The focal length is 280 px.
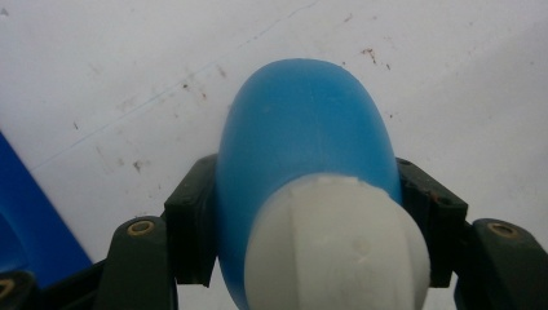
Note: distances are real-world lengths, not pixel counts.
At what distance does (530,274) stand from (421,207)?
0.095 feet

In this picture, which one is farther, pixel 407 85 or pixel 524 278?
pixel 407 85

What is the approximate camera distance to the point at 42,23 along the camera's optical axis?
220mm

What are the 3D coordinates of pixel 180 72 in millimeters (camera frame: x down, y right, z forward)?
(-67, -76, 226)

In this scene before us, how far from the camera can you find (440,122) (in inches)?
9.45

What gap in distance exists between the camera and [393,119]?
23.8 cm

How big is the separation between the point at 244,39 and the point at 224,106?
2.24 inches

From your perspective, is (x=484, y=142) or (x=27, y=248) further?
(x=484, y=142)

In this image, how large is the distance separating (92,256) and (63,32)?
18.2 cm

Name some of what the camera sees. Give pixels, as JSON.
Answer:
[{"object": "blue bottle", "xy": [304, 129]}, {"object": "white cap", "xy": [336, 252]}]

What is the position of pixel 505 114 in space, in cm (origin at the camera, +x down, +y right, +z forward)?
(-3.6, 20.2, 24.2)

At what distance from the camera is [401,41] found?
0.768ft

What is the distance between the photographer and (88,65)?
22.3cm

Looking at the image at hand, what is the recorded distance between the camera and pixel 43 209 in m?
0.215

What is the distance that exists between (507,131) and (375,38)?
14.2cm

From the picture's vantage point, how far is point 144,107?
226 millimetres

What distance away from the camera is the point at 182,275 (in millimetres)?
77

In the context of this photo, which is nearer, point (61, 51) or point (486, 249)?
point (486, 249)
